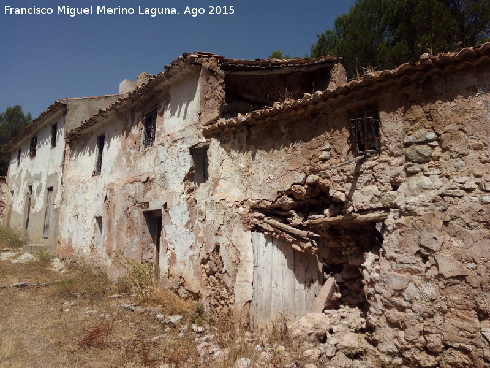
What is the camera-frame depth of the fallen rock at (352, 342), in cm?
460.2
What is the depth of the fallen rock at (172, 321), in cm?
641.8
